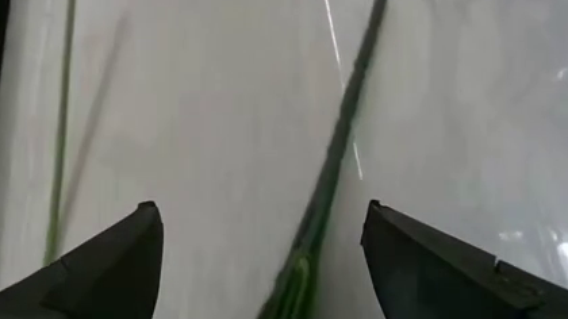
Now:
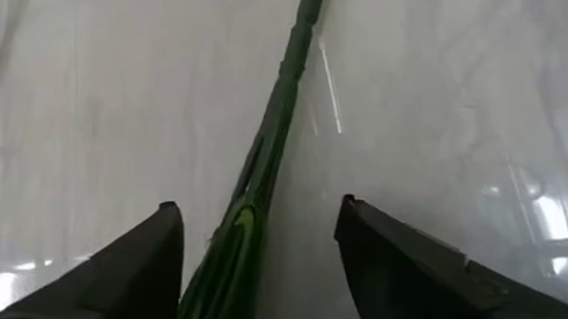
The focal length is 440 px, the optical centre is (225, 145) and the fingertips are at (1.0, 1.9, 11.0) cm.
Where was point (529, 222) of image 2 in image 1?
[553, 268]
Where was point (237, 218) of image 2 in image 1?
[296, 264]
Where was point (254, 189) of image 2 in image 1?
[309, 243]
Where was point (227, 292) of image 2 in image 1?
out of view
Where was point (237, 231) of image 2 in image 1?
[296, 276]
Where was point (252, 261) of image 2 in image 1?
[306, 302]
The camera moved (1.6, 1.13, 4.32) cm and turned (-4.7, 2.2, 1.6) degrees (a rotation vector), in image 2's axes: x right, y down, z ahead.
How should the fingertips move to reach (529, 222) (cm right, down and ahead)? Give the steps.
Match in image 1: (553, 268)
Lens distortion: small
Without the rotation = (553, 268) rotated by (4.7, -2.2, -1.6) degrees = (525, 219)
Parallax in x = 525 − 529 = -4 px, too small to triangulate
Estimated depth ≈ 9.6 cm
Right of the camera = (x − centre x) × depth / focal length = (529 − 225) × 9.6 / 440 = 6.6 cm
Down from the camera = (y − centre y) × depth / focal length = (222 − 145) × 9.6 / 440 = 1.7 cm
From the fingertips = (right, down, depth) − fingertips = (6.6, 1.7, 9.6) − (1.0, 1.9, 11.0) = (5.6, -0.2, -1.4) cm
Would closing now pinch that exact spot? no
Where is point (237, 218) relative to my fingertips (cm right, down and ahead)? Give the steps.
Match in image 1: (296, 264)
Lens distortion: small
Without the rotation = (296, 264) rotated by (4.7, -2.2, -1.6) degrees = (280, 224)
Parallax in x = 280 − 237 = 43 px
Pixels from centre = 280 − 225 = 55 px
Depth = (focal length × move right − pixels from centre × move ahead) / parallax = (440 × 1.6 − 55 × 4.32) / 43 = (704 − 237.6) / 43 = 466.4 / 43 = 10.8 cm
Right of the camera = (x − centre x) × depth / focal length = (237 − 225) × 10.8 / 440 = 0.3 cm
Down from the camera = (y − centre y) × depth / focal length = (218 − 145) × 10.8 / 440 = 1.8 cm
From the fingertips = (right, down, depth) − fingertips = (0.3, 1.8, 10.8) − (1.0, 1.9, 11.0) = (-0.7, -0.1, -0.2) cm
Would closing now pinch that exact spot? yes
